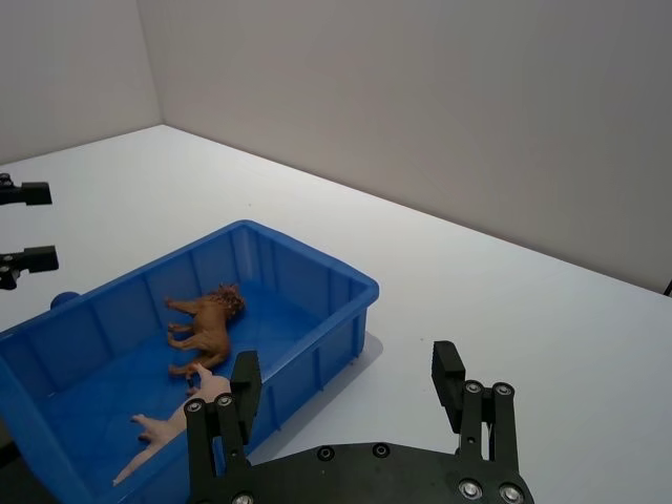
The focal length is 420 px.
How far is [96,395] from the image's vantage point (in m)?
0.331

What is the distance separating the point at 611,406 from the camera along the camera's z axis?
1.062 ft

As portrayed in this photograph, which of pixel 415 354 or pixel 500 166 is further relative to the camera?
pixel 500 166

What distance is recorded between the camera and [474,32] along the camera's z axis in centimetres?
45.4

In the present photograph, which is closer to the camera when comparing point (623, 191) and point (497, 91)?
point (623, 191)

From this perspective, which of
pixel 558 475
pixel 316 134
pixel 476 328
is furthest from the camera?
pixel 316 134

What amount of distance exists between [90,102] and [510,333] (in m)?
0.856

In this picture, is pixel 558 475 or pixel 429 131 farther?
pixel 429 131

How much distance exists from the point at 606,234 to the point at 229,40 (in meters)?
0.639

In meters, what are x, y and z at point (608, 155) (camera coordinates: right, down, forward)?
(0.283, -0.100, 0.422)

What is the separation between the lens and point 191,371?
0.340m

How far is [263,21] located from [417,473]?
2.254 ft

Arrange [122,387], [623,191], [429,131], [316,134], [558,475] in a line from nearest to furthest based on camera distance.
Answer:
[558,475], [122,387], [623,191], [429,131], [316,134]

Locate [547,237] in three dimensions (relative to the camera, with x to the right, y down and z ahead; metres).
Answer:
(0.260, -0.018, 0.501)

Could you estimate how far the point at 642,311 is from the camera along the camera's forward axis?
1.361 ft

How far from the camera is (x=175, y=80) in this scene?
0.858 meters

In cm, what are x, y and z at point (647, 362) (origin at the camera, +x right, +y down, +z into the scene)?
(27.5, 9.7, 36.0)

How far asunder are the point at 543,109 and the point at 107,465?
514 millimetres

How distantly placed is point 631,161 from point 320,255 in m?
0.327

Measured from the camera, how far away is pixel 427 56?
49.9cm

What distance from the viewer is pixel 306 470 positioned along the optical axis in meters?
0.107

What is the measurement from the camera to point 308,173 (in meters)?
0.706

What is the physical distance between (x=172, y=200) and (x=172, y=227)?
85mm
